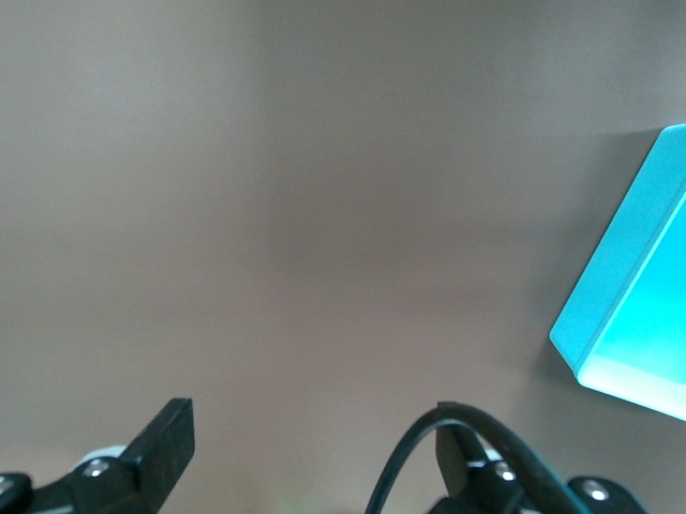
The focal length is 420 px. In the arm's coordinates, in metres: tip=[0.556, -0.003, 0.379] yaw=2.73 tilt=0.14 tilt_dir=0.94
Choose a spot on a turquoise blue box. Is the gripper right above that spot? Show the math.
Turquoise blue box: pixel (627, 270)
Going straight down, the gripper lands at: (342, 234)
Gap right in the image ≈ 0.316 m
Gap up in the image ≈ -0.029 m
Image right, in the arm's axes = (cos(yaw), sin(yaw)) = (cos(2.73), sin(2.73)) = (-0.916, 0.400)
Image up, in the arm's axes = (-sin(yaw), cos(yaw)) = (-0.400, -0.916)
Move = gap right × image right + gap up × image up = 0.316 × (-0.916, 0.400) + (-0.029) × (-0.400, -0.916) = (-0.278, 0.153) m
Target = tip + move = (0.556, -0.003) + (-0.278, 0.153) = (0.278, 0.150) m
Length of the move = √((-0.278)² + 0.153²) = 0.317 m
Lined up (within 0.02 m)? 0.317 ≥ 0.02, so no
